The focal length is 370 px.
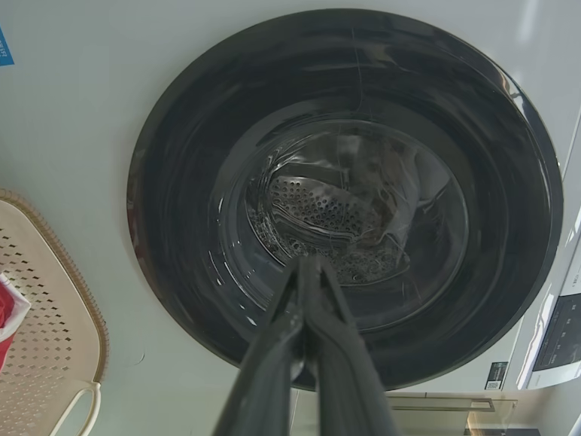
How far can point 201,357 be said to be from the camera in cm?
56.1

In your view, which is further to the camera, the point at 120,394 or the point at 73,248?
the point at 120,394

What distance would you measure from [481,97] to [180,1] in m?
0.294

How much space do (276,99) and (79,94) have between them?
0.216 m

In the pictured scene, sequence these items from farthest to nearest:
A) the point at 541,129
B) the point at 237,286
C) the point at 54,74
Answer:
the point at 237,286, the point at 54,74, the point at 541,129

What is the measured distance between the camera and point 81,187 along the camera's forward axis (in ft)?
1.503

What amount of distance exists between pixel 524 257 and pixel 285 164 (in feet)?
0.959

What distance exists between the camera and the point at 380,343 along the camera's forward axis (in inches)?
19.61

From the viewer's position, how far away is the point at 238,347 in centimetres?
50.5

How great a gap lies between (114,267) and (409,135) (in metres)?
0.413

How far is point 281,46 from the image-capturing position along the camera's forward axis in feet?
1.153

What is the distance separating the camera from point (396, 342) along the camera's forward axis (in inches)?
19.32

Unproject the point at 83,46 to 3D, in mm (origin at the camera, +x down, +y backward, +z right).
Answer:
(-175, -394, -211)

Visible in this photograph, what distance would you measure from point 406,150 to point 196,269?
0.938ft

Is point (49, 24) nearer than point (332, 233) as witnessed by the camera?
Yes

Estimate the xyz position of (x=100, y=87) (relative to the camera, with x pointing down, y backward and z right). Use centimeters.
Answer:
(-13.7, -40.7, -20.1)

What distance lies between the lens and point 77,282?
0.449 meters

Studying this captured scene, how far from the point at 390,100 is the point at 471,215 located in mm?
156

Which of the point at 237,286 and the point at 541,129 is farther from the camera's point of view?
the point at 237,286

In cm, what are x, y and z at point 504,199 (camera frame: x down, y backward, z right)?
(-2.0, -37.6, 22.3)

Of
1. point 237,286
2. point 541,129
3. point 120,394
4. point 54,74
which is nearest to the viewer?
point 541,129

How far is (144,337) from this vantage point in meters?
0.560

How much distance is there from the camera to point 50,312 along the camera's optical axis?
468 millimetres
